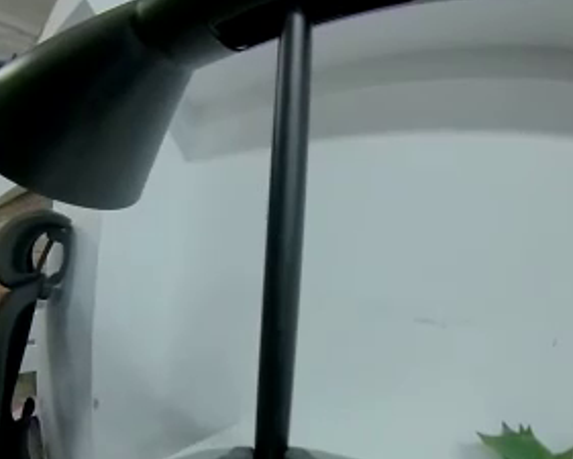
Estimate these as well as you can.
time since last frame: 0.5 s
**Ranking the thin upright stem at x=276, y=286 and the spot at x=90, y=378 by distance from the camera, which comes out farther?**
The spot at x=90, y=378.

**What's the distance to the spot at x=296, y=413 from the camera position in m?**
0.478 m.

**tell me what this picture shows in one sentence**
a close-up of a dark lamp-like object with a cone-shaped head and a thin upright pole, in front of a plain pale surface, with a bit of green leaf at the bottom right.

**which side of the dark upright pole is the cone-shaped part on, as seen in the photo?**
to the left of the pole

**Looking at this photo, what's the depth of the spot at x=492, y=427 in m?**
0.329 m.

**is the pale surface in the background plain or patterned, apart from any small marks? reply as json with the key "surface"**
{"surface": "plain"}

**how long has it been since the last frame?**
it's been 0.5 s since the last frame.

